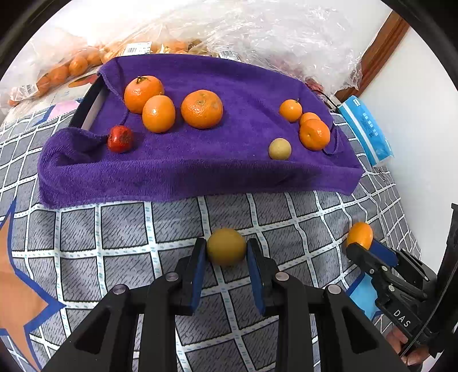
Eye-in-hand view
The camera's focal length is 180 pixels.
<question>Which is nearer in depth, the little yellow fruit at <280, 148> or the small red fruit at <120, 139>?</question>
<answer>small red fruit</answer>
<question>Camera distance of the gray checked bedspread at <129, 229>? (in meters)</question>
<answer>0.112</answer>
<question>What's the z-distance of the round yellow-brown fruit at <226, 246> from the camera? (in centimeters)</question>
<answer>10.6</answer>
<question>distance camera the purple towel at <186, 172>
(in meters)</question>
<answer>0.111</answer>
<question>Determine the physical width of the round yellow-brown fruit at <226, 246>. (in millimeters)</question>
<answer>25</answer>
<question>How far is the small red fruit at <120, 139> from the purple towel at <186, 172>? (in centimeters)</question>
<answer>6.7</answer>
